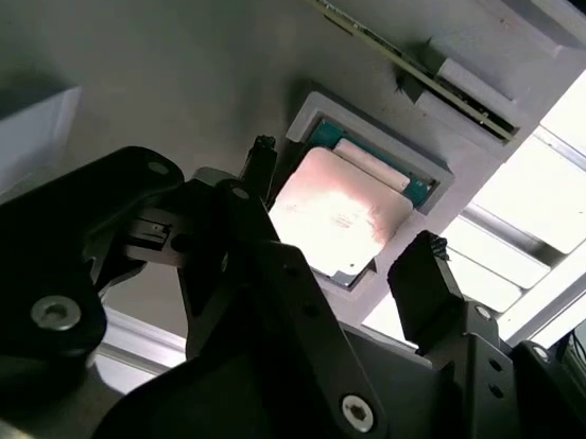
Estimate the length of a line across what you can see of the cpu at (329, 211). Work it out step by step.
Physical size ≈ 4.3 cm
Edges: (287, 180), (382, 249)
Apparent size = √((382 − 287)² + (249 − 180)²) = 117 px
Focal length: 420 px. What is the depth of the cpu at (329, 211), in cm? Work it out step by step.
Distance = focal length × physical size ÷ apparent size = 420 × 4.3 ÷ 117 = 15.4 cm
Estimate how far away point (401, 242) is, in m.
0.171
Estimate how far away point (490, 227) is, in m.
0.177
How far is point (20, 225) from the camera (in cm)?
7.2
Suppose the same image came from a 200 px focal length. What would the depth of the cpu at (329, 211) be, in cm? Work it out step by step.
Distance = focal length × physical size ÷ apparent size = 200 × 4.3 ÷ 117 = 7.4 cm
